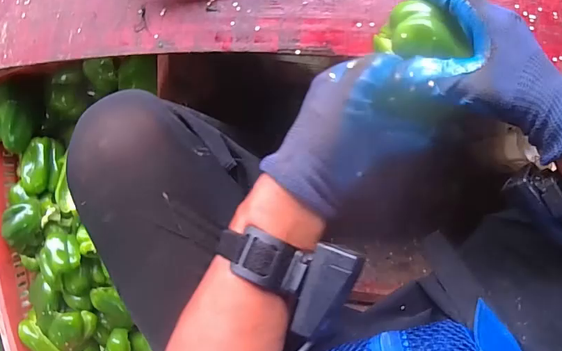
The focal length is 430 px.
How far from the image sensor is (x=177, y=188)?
12.99 inches

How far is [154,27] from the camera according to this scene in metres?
0.439

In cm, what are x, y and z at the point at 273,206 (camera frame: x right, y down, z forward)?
(-0.5, 2.1, 30.1)

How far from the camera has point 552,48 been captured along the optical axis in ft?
1.249

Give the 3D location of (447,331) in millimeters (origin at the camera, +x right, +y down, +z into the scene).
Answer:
(118, 115, 282)

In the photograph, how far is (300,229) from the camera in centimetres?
30.8

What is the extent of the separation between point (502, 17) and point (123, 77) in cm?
46.6

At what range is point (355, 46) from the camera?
0.411 meters

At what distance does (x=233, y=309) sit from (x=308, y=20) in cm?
28.7

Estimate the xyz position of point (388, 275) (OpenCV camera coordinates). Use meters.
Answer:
(0.189, 0.179, 0.730)

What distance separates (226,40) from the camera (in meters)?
0.428

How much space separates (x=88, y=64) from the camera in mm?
541

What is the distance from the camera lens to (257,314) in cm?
29.0

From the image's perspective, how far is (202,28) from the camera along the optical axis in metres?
0.432
